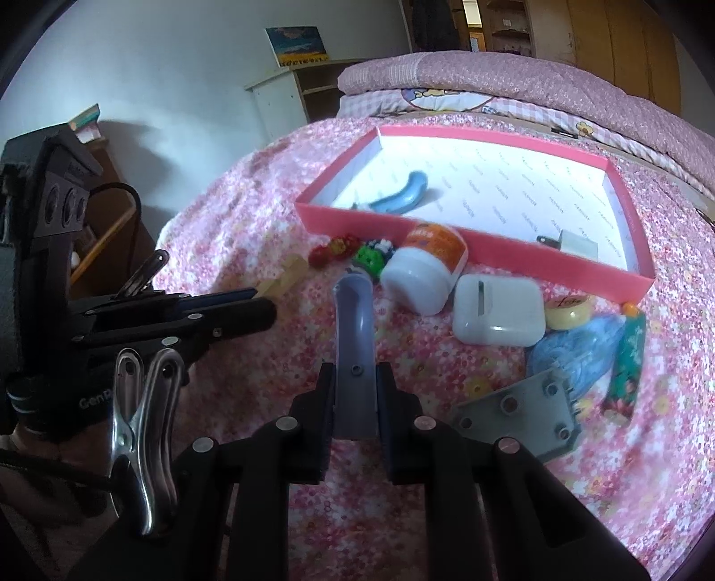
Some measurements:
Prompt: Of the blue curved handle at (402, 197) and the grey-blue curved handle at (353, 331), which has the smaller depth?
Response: The grey-blue curved handle.

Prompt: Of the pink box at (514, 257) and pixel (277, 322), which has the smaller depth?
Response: The pink box at (514, 257).

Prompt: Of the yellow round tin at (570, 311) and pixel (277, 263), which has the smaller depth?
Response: The yellow round tin at (570, 311).

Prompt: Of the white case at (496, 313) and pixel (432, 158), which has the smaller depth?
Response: The white case at (496, 313).

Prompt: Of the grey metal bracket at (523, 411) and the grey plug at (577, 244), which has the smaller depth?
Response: The grey metal bracket.

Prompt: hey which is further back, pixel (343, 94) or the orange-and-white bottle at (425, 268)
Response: Pixel (343, 94) is farther.

